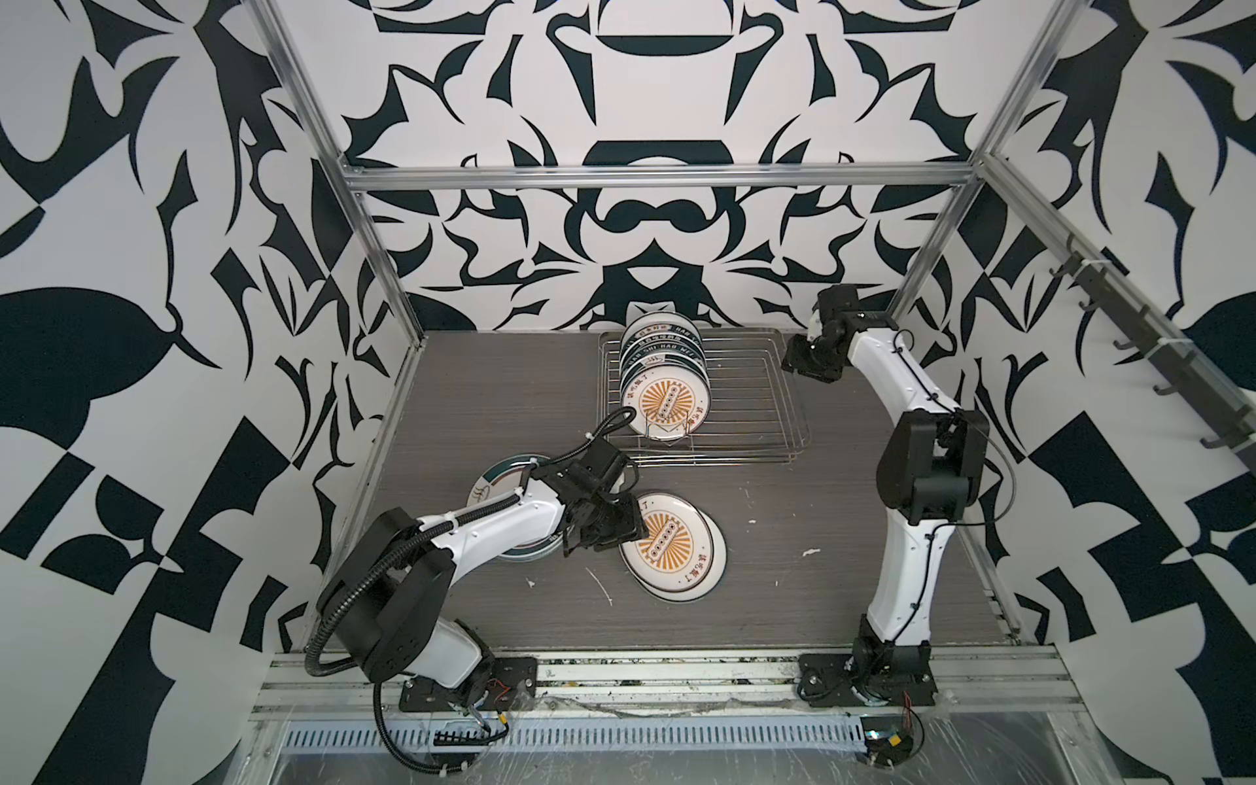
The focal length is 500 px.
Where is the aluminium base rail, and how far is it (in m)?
(1035, 685), 0.774 m
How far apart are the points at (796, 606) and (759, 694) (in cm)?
15.1
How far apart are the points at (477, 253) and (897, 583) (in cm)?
98.8
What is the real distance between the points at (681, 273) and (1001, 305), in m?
0.616
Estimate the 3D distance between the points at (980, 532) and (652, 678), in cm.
68.6
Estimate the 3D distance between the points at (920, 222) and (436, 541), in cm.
108.0
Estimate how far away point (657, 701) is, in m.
0.748
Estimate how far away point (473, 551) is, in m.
0.501
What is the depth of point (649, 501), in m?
0.905
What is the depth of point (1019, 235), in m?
0.859
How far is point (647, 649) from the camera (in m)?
0.795
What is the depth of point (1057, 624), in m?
0.782
